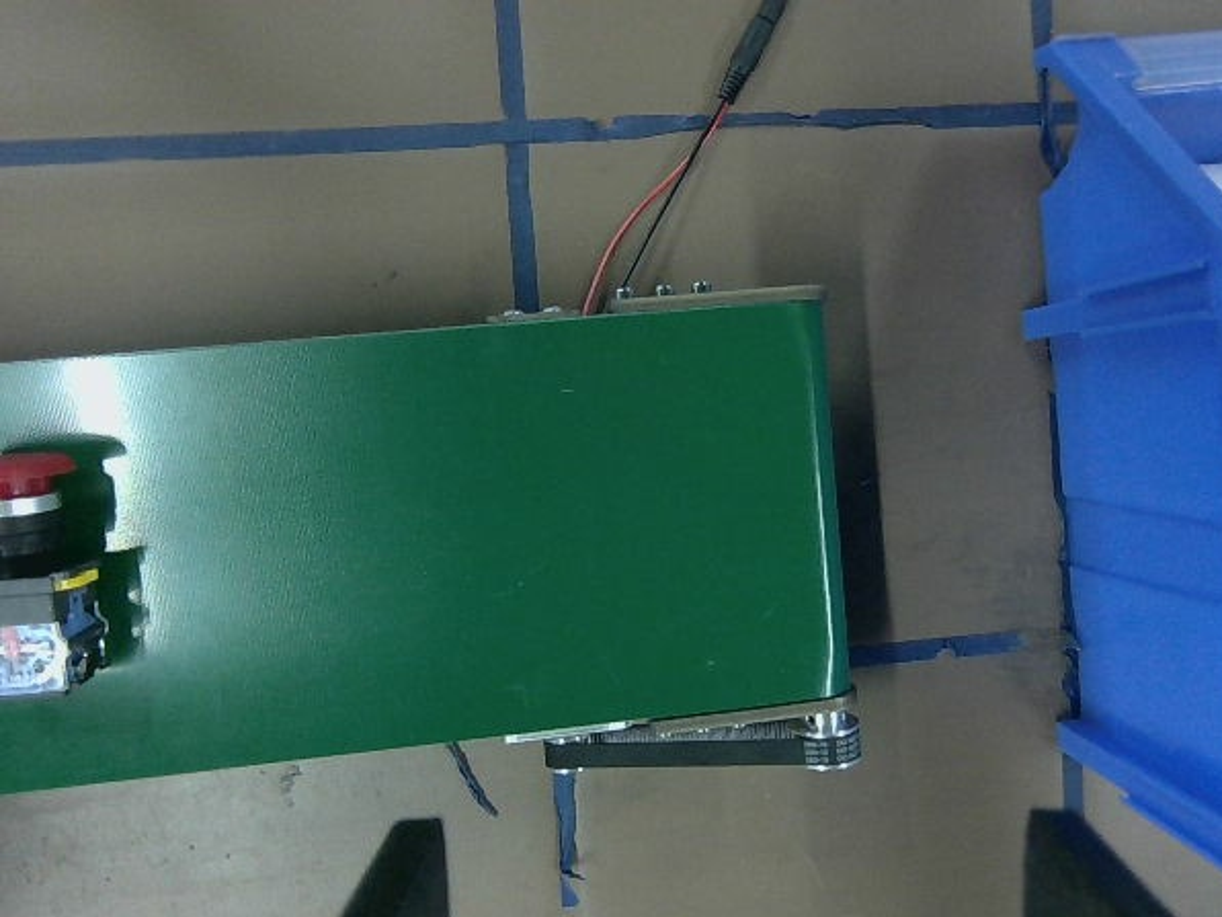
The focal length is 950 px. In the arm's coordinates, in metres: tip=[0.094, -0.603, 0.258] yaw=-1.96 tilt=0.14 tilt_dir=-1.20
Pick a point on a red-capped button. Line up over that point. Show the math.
Red-capped button: at (29, 472)
Where the gripper would land: (639, 642)
Gap right in the image ≈ -0.203 m
Gap up in the image ≈ 0.066 m
Image right, in the arm's axes = (cos(yaw), sin(yaw)) = (cos(-1.96), sin(-1.96)) = (-0.379, -0.925)
Image up, in the arm's axes = (-sin(yaw), cos(yaw)) = (0.925, -0.379)
Move = gap right × image right + gap up × image up = -0.203 × (-0.379, -0.925) + 0.066 × (0.925, -0.379) = (0.138, 0.163) m
Goal = tip + move = (0.094, -0.603) + (0.138, 0.163) = (0.232, -0.440) m
Distance to move = √(0.138² + 0.163²) = 0.214 m
Lined up to begin with (within 0.02 m)? 0.214 ≥ 0.02, so no
